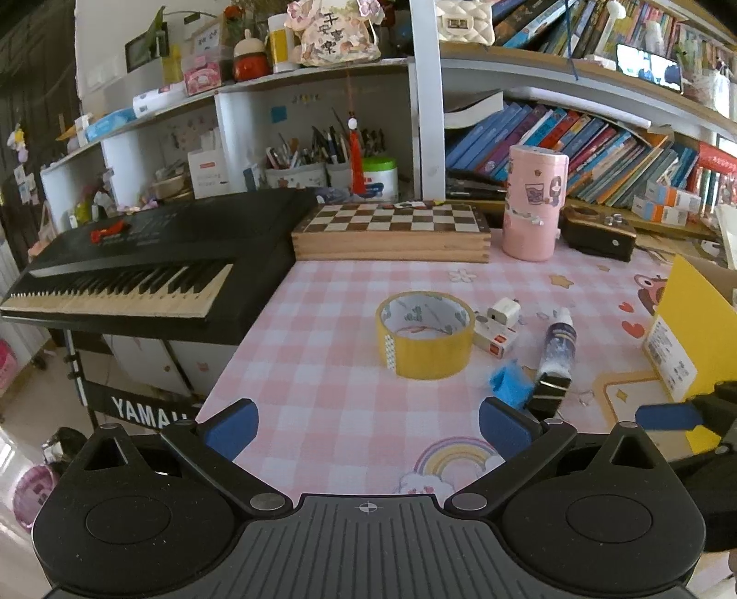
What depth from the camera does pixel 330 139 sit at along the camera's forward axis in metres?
0.69

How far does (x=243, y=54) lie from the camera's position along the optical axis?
19.23 inches

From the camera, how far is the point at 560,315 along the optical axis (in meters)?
0.32

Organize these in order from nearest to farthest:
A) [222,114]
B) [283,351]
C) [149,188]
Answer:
[283,351] → [222,114] → [149,188]

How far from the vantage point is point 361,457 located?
24.2 cm

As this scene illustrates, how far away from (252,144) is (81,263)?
49.3cm

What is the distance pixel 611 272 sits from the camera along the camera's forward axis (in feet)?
1.44

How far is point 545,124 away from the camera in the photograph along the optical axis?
52.9 centimetres

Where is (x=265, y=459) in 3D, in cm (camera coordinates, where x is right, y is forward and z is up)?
(-8.2, 24.4, -11.0)

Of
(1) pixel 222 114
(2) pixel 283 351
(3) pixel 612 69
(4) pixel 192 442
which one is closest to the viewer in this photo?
(4) pixel 192 442

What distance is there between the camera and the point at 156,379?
1089 millimetres

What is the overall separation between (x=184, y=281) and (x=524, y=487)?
0.51 meters

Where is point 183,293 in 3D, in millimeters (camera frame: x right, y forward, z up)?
(-269, 442, 34)

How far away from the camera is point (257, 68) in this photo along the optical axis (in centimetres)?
51.2

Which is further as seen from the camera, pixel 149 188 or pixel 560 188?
pixel 149 188

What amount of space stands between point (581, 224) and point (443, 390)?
15.62 inches

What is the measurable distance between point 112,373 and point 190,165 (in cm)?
108.1

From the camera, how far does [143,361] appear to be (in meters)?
1.05

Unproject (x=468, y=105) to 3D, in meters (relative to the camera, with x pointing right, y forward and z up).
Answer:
(0.174, 0.512, 0.377)

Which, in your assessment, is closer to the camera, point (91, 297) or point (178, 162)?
point (91, 297)

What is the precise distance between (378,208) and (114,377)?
1.38m

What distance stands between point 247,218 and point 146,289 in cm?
21.4
